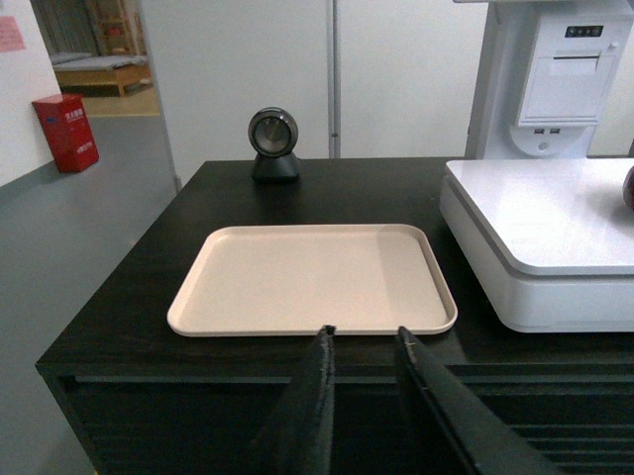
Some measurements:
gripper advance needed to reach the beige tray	31.3 cm
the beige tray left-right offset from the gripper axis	right 4.0 cm
